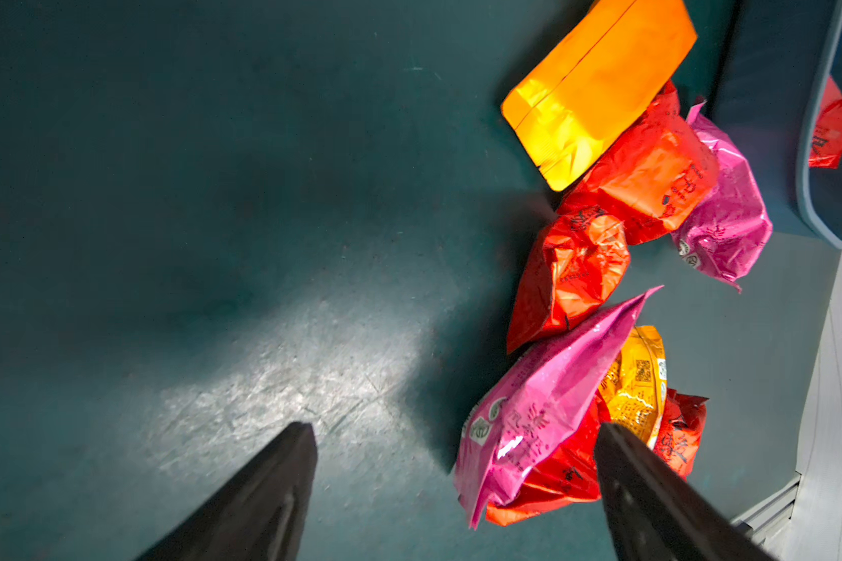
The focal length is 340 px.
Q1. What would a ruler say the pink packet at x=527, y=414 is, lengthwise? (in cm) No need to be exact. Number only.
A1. 12

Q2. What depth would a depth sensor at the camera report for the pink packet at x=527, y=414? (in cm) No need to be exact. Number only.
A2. 15

